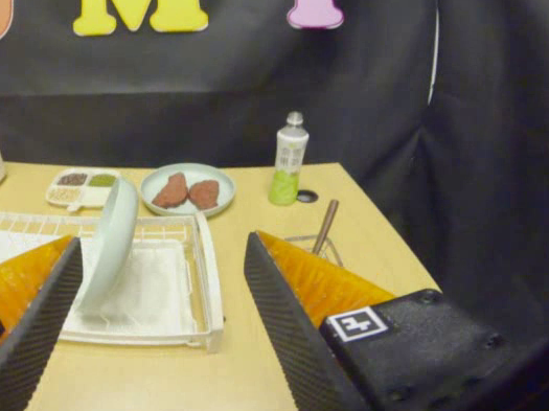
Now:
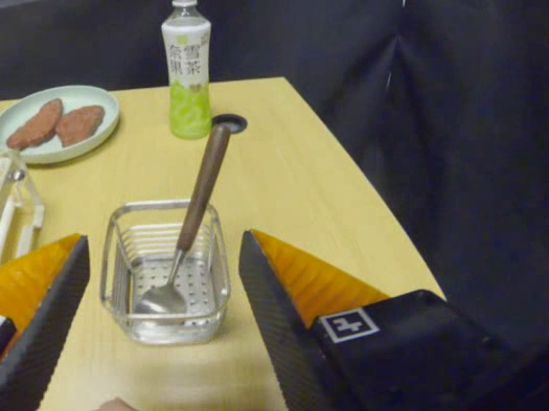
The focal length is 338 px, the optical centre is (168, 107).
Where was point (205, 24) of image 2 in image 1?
[306, 136]
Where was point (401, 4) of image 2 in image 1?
[426, 102]
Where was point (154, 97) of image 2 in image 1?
[252, 176]
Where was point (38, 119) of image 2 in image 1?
[170, 187]
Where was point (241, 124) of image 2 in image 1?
[312, 197]
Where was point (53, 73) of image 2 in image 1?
[164, 151]
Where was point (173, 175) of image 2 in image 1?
[278, 228]
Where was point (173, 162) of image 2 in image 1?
[273, 221]
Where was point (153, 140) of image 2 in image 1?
[257, 206]
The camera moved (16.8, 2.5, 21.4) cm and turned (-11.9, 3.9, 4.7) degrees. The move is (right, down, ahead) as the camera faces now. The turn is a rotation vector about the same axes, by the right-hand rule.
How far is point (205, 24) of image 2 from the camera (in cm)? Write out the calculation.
Match in image 1: (306, 136)
Lens distortion: too large to triangulate
Estimated depth ≈ 37.8 cm
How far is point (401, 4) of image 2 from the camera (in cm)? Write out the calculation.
Match in image 1: (426, 102)
Lens distortion: too large to triangulate
Estimated depth ≈ 62.8 cm
